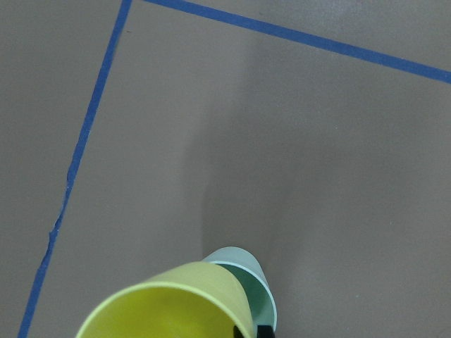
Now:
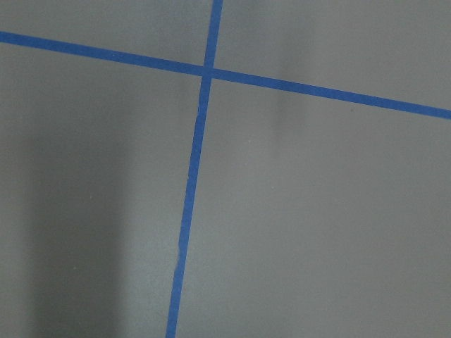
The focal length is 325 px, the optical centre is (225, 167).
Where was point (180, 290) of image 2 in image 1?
out of view
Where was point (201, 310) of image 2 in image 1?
out of view
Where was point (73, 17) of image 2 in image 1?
[410, 32]
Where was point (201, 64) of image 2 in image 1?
out of view
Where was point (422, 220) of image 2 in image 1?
out of view
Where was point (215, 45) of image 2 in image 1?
out of view
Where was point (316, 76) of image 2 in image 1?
out of view
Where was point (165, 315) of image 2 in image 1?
out of view
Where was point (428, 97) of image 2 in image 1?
out of view
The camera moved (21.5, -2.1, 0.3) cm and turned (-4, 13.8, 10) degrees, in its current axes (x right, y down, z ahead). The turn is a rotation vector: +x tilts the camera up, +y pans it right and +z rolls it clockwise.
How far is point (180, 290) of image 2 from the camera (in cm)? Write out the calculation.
Match in image 1: out of view, so can't triangulate
Depth by eye: about 34.5 cm
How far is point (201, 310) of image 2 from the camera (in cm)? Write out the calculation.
Match in image 1: out of view, so can't triangulate
Depth by eye: about 34.9 cm
